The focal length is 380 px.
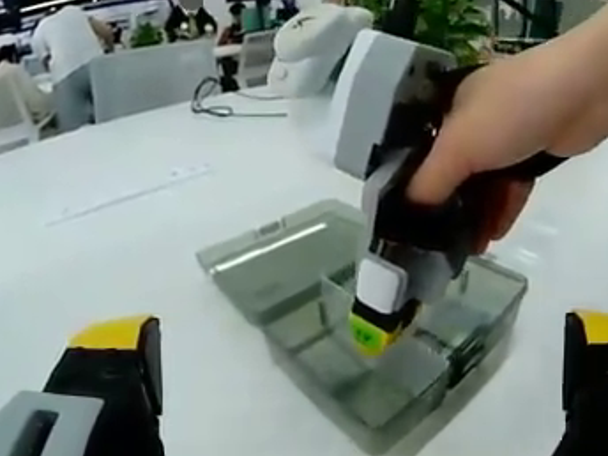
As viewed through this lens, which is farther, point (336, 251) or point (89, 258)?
point (89, 258)

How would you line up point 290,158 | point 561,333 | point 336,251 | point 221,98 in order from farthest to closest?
point 221,98, point 290,158, point 336,251, point 561,333

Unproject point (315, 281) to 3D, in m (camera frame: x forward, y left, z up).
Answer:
(0.296, -0.008, -0.043)

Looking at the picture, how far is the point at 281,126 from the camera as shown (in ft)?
2.532

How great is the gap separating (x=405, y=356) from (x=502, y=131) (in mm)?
187

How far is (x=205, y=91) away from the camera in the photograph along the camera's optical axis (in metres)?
1.082

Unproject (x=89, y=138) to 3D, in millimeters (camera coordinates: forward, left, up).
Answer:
(829, 561, 197)

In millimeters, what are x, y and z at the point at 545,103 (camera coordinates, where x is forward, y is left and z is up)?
(106, -85, 41)

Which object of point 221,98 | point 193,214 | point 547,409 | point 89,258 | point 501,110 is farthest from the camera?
point 221,98

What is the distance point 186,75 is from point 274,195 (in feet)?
2.889

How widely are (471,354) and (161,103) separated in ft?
3.910

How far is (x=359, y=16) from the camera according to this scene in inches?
5.83

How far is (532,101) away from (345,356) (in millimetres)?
213

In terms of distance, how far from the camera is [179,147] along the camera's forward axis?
0.705 metres

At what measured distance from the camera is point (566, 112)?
105mm

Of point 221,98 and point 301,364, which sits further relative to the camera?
point 221,98

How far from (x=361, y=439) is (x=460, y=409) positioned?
66 millimetres

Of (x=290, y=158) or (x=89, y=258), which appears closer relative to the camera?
(x=89, y=258)

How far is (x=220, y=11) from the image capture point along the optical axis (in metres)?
4.597

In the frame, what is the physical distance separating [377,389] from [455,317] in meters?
0.092

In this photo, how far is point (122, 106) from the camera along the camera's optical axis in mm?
1064

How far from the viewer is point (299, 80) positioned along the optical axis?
0.503ft

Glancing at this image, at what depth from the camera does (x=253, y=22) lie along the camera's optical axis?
3550mm
